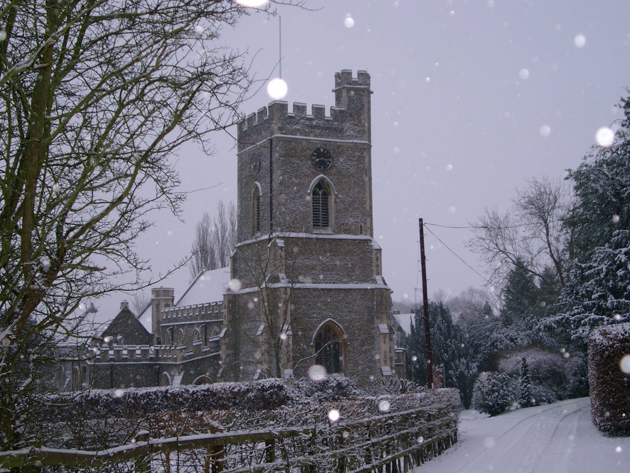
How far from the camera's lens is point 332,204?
23827 millimetres

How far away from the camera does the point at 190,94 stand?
478cm

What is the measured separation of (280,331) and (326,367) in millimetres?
2321

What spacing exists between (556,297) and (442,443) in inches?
629

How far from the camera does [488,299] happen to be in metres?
43.6

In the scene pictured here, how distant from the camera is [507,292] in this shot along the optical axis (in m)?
37.1

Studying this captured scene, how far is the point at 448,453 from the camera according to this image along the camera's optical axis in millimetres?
13119

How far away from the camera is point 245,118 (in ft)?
17.8

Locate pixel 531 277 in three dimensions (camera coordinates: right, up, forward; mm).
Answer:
(12801, -2410, 36345)

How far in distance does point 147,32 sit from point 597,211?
62.2ft

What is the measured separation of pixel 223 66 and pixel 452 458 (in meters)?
9.91

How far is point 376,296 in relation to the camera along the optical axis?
23.6m

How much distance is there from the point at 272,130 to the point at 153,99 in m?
19.1

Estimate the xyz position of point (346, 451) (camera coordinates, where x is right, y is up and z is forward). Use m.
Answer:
(0.42, -2.88, 8.26)

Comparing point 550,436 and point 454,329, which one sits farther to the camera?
point 454,329

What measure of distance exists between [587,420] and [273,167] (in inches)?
537

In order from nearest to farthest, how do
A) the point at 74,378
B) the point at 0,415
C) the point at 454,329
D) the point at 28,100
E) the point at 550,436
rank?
the point at 0,415 → the point at 28,100 → the point at 74,378 → the point at 550,436 → the point at 454,329

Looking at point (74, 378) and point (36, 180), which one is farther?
point (74, 378)

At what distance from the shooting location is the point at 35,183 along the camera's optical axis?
410cm

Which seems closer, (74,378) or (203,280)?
(74,378)

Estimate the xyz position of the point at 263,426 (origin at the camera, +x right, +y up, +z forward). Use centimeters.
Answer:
(-58, -214, 694)

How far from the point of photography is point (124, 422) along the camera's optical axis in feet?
16.4

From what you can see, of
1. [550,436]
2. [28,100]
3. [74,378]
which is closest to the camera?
[28,100]
